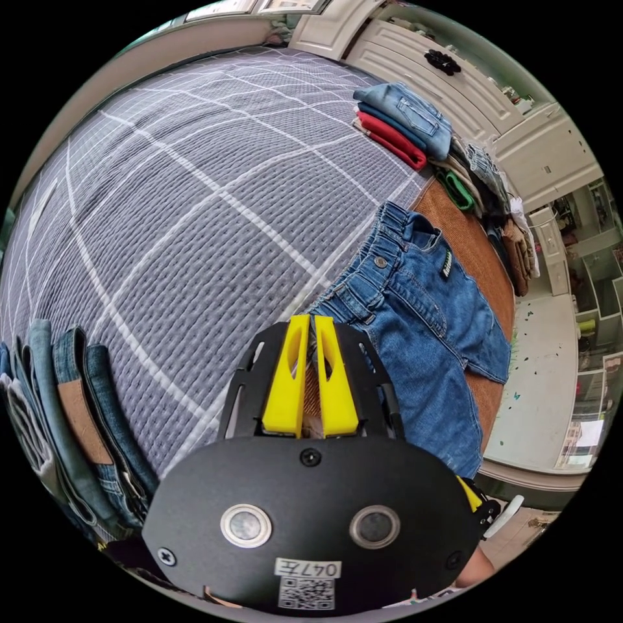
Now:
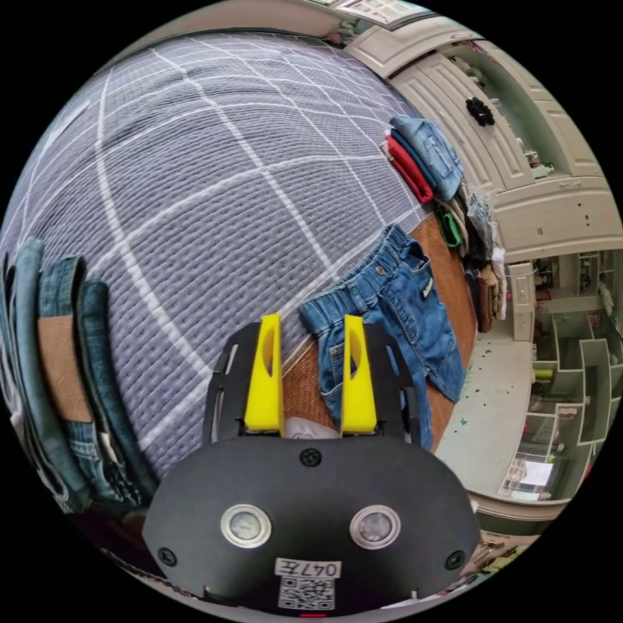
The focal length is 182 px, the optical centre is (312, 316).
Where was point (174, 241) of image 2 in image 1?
[150, 292]
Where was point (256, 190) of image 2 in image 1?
[215, 215]
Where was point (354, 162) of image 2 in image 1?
[325, 149]
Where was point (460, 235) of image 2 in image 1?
[470, 194]
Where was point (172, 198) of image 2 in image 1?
[141, 251]
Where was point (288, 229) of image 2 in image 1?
[256, 245]
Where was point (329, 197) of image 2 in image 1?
[301, 194]
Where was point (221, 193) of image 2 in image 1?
[183, 230]
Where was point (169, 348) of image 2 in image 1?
[163, 394]
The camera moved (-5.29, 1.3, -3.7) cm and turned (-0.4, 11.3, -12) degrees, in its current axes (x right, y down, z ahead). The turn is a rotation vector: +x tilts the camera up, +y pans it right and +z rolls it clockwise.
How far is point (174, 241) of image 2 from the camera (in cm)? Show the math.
Same point in image 1: (150, 292)
Lens distortion: too large to triangulate
Estimated depth ~ 15.5 cm
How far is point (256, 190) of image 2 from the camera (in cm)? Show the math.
Same point in image 1: (215, 215)
Lens distortion: too large to triangulate
Estimated depth ~ 20.1 cm
